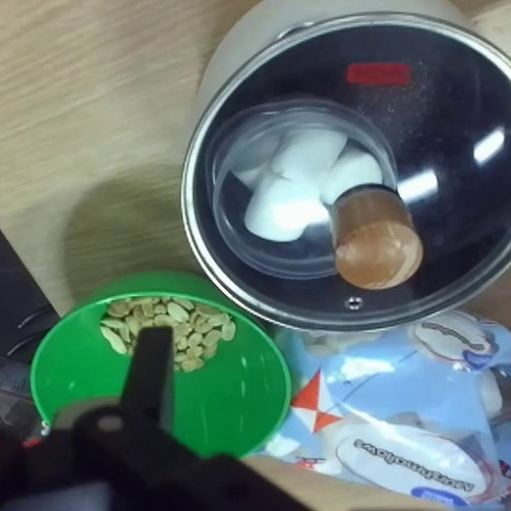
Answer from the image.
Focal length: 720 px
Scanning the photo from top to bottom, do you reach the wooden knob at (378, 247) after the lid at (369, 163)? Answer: Yes
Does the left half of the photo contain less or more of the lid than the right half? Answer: Less
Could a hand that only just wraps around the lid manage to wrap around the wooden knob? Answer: Yes
